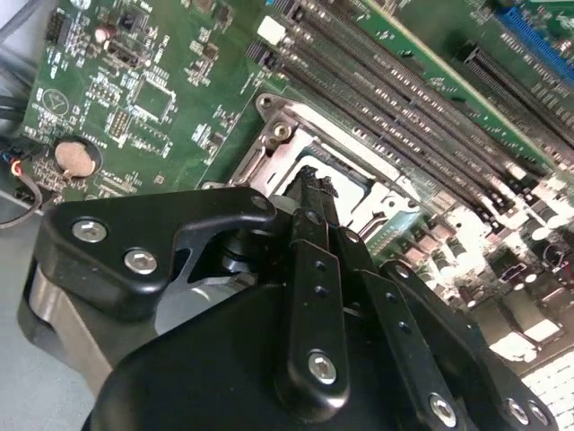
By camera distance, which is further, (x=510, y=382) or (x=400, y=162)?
(x=400, y=162)

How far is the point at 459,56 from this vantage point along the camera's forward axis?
0.150m

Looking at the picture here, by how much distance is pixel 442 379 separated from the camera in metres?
0.072

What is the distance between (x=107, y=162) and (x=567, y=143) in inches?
8.89

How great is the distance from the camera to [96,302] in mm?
67

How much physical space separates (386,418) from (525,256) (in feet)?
0.619

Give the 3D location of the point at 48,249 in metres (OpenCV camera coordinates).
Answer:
(-0.044, 0.007, 0.066)

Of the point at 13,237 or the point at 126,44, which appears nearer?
the point at 126,44

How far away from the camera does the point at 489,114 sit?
138mm

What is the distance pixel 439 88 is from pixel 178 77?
11.5 cm

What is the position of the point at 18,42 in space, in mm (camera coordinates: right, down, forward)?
(-130, -83, 172)

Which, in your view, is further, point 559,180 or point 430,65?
point 559,180

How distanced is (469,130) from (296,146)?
0.273 ft

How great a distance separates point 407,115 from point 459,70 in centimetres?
2.9

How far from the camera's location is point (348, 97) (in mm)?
163

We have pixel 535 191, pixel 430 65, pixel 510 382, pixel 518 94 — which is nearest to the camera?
pixel 510 382

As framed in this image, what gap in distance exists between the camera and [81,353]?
0.216ft

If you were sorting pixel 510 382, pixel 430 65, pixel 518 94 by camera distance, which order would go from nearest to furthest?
pixel 510 382
pixel 430 65
pixel 518 94

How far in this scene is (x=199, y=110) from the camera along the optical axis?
0.561ft

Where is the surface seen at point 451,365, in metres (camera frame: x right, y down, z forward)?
(0.043, 0.040, 0.092)

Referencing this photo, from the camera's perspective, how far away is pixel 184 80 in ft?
0.537

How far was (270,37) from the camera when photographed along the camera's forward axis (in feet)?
0.451

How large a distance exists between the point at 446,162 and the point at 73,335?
170mm
